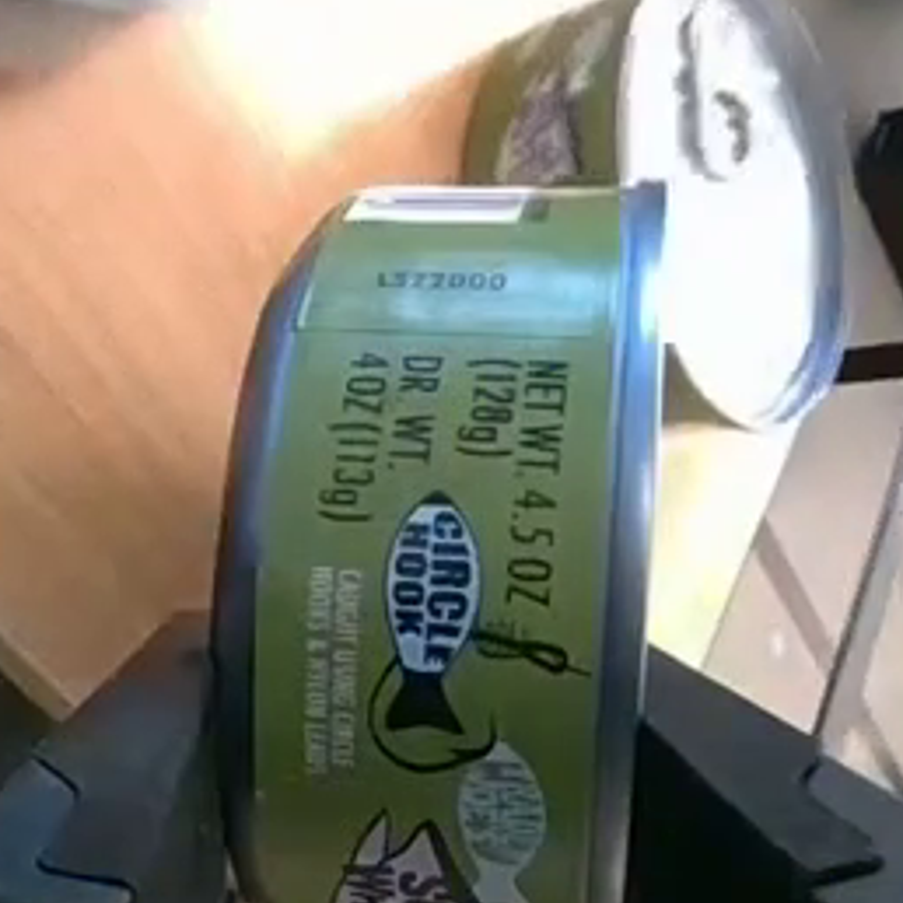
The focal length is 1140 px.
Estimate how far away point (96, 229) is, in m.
0.16
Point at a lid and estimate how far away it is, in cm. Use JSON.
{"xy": [729, 117], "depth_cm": 20.8}
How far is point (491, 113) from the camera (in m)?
0.20
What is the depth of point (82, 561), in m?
0.16
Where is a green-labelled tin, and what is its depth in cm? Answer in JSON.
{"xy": [442, 456], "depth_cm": 8.4}
